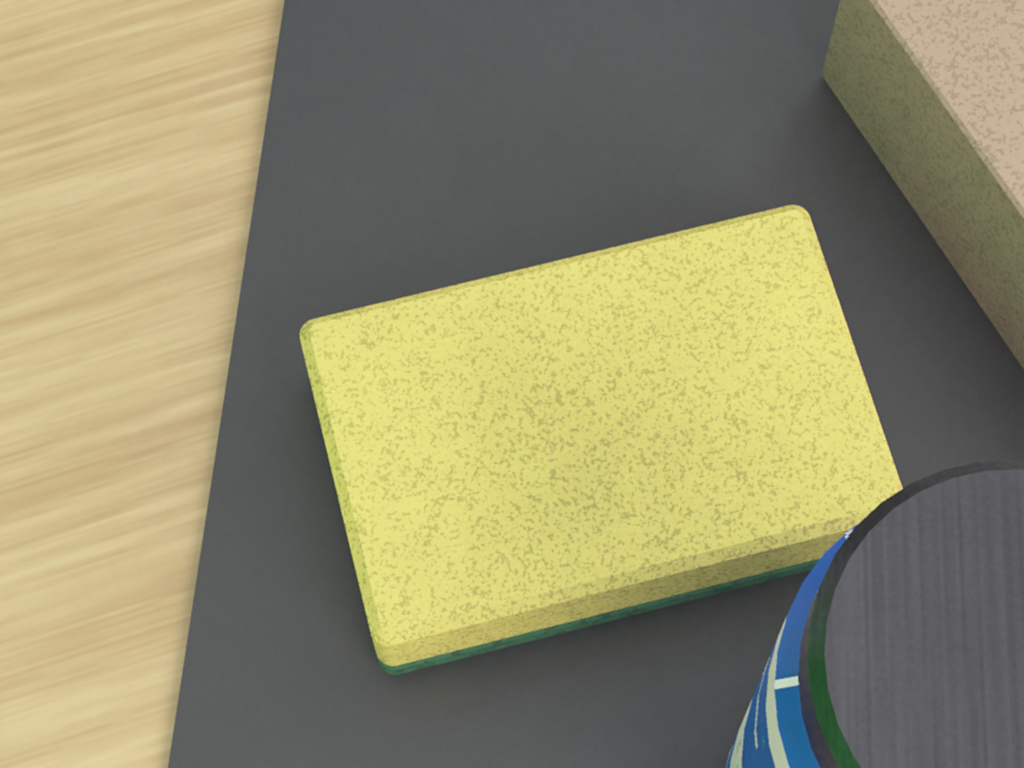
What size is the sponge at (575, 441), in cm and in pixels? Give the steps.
True size ≈ 10.0 cm
Edges: (339, 501), (861, 370)
Size in the image = sqrt((861 - 339)^2 + (501 - 370)^2) = 538 px
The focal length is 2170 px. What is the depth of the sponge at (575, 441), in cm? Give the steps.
Distance from the camera = focal length * true size / size in the image = 2170 * 10.0 / 538 = 40.3 cm
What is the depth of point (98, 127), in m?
0.455
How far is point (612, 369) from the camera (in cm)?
40.5
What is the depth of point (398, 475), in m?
0.398
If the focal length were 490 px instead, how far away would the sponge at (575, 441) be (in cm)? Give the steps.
Distance from the camera = focal length * true size / size in the image = 490 * 10.0 / 538 = 9.1 cm
